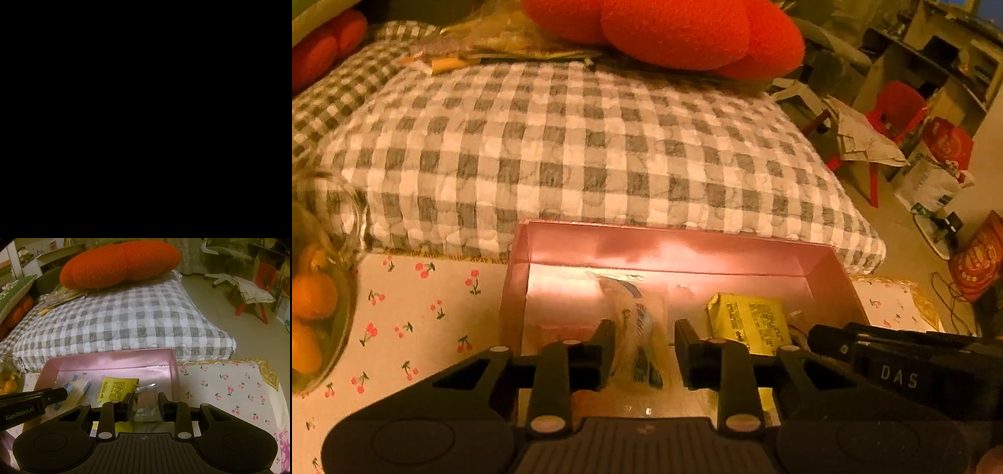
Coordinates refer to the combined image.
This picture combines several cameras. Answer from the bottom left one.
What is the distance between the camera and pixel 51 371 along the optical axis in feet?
0.782

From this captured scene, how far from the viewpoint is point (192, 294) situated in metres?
1.105

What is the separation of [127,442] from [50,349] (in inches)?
11.43

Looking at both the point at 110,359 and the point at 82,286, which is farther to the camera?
the point at 82,286

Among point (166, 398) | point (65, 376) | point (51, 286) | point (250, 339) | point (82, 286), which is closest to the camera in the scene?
point (166, 398)

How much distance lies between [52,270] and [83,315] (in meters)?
0.580

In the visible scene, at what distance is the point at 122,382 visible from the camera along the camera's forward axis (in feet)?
0.664

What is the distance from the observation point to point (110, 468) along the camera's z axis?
3.6 cm

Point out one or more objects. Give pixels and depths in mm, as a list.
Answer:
- silver packet [145,401]: 182 mm
- pink box [116,363]: 240 mm

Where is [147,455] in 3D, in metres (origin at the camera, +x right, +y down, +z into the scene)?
(0.001, 0.036, 0.045)

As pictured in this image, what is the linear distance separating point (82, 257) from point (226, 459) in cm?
41.8

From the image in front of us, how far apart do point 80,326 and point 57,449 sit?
0.828ft

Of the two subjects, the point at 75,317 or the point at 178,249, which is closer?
the point at 75,317

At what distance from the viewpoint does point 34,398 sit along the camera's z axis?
8.8 cm

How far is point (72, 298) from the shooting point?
0.338 meters

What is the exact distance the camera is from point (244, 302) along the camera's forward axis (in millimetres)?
719

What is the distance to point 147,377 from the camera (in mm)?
230

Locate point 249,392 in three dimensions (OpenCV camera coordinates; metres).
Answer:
(0.185, 0.053, 0.184)
